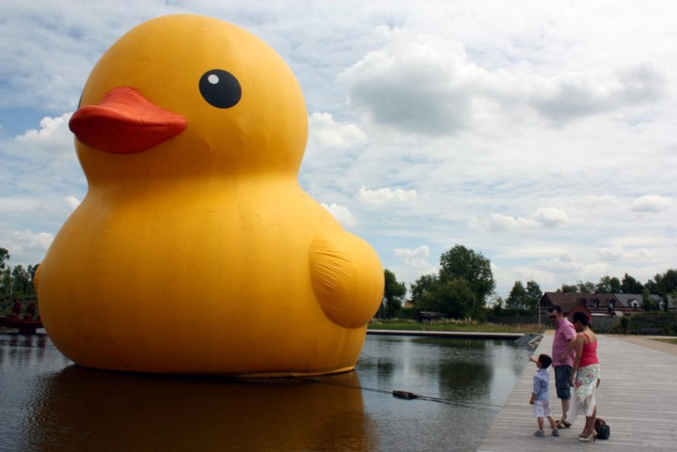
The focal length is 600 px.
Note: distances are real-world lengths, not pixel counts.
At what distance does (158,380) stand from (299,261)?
2768mm

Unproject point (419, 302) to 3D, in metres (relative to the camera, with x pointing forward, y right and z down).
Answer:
(61.78, 8.32, 7.79)

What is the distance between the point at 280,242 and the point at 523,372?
5767 millimetres

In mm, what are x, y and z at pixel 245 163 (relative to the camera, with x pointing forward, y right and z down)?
(9711, -1489, -1012)

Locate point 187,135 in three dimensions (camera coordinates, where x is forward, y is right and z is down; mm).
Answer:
(9328, -2330, -1394)

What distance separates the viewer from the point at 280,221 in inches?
368

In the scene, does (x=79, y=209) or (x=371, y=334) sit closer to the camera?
(x=79, y=209)

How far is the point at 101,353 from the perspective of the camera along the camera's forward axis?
9.38 metres

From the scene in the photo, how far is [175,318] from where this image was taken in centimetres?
874

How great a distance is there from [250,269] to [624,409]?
5371 mm

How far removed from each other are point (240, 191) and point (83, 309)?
9.75ft

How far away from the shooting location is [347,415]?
706 centimetres

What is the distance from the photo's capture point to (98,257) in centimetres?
905

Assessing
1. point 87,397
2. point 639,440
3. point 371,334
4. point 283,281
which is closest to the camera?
point 639,440

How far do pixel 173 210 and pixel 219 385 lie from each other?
2.73 metres

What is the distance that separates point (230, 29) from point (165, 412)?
249 inches

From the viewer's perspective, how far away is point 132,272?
29.0 ft

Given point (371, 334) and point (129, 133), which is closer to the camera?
point (129, 133)

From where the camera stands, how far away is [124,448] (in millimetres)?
5242

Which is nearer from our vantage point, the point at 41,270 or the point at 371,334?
the point at 41,270

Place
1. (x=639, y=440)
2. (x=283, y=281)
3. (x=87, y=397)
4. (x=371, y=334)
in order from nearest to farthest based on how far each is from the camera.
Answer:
(x=639, y=440), (x=87, y=397), (x=283, y=281), (x=371, y=334)

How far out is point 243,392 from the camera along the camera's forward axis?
27.5 feet

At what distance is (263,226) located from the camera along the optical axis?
9172mm
